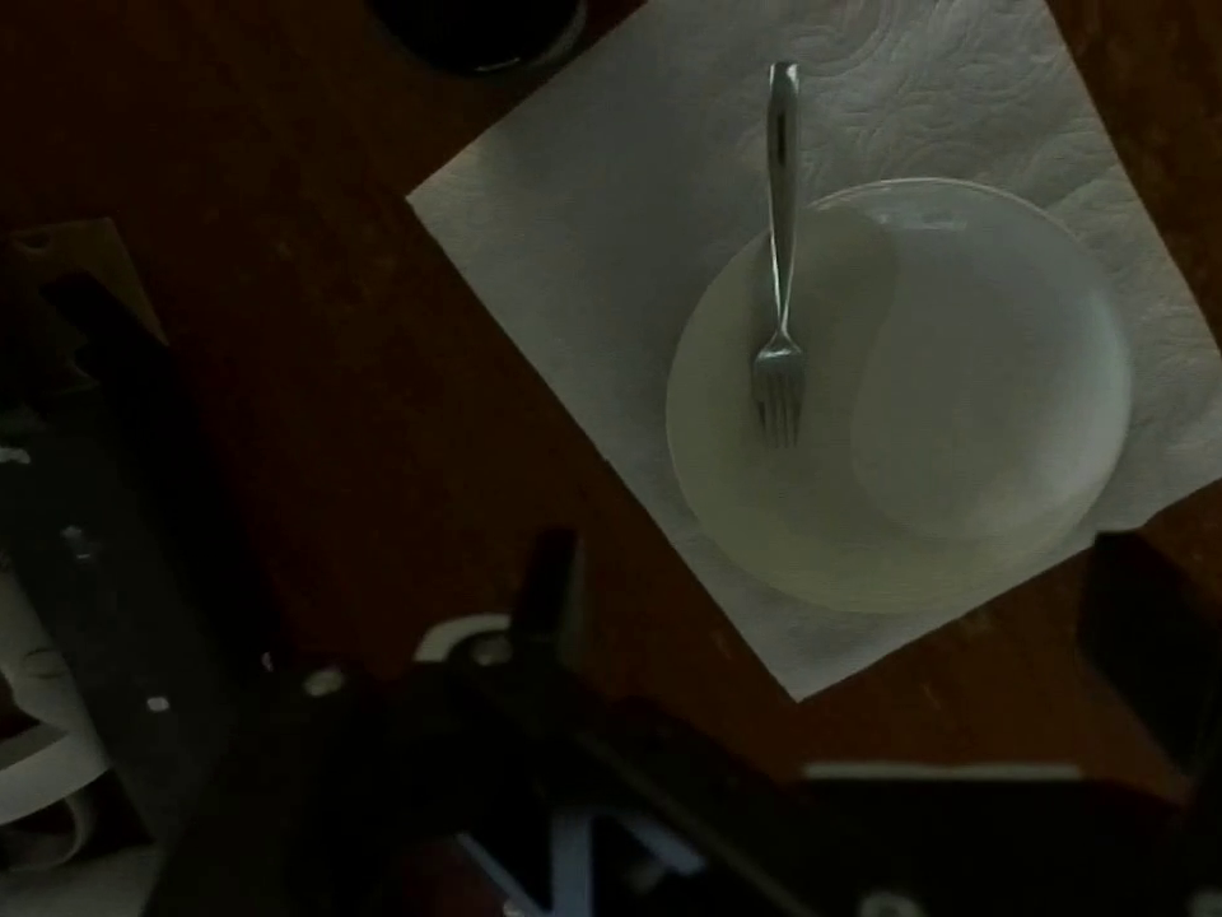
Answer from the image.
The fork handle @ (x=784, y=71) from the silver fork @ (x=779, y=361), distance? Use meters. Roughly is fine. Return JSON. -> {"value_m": 0.13}
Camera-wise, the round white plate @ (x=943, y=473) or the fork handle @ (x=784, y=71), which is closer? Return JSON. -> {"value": "fork handle"}
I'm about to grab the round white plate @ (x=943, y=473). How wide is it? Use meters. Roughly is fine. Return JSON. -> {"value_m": 0.21}
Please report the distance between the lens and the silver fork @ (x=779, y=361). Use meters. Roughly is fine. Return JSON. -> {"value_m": 0.45}
